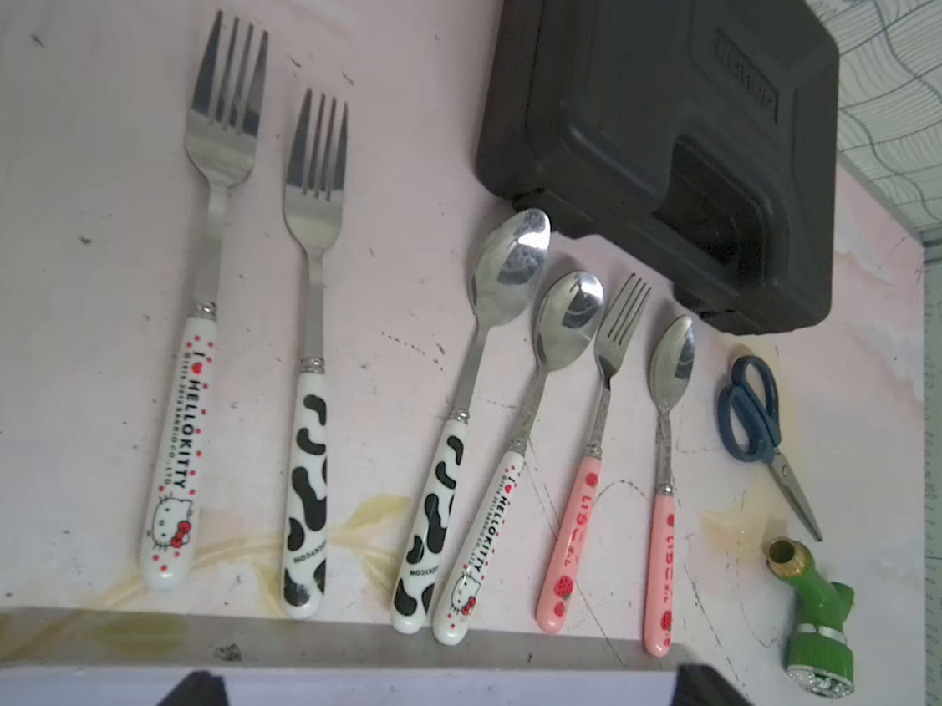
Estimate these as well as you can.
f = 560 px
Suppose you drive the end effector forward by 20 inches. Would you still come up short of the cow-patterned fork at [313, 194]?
no
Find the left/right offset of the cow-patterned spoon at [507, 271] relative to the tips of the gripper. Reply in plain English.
Roughly 1.0 inches to the right for the cow-patterned spoon at [507, 271].
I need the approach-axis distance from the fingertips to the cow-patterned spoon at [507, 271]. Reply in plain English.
About 7.6 inches.
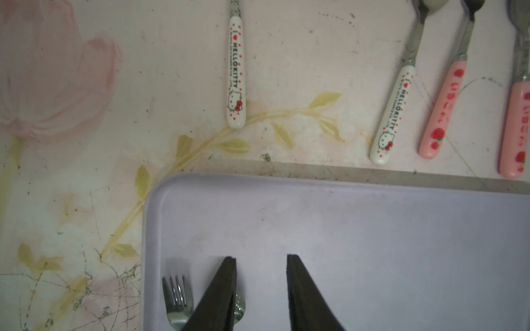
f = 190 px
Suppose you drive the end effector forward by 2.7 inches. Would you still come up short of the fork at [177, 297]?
no
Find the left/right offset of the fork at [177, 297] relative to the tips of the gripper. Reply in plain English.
Roughly 3.0 inches to the left for the fork at [177, 297].
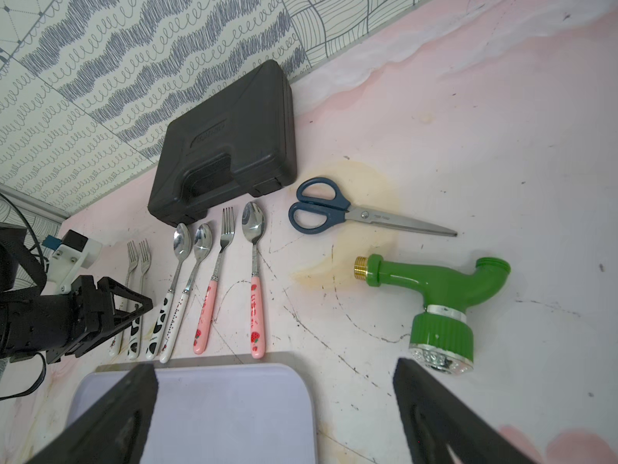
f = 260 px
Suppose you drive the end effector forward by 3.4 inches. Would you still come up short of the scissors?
yes
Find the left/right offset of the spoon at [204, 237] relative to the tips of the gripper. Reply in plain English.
Roughly 4.0 inches to the left for the spoon at [204, 237].
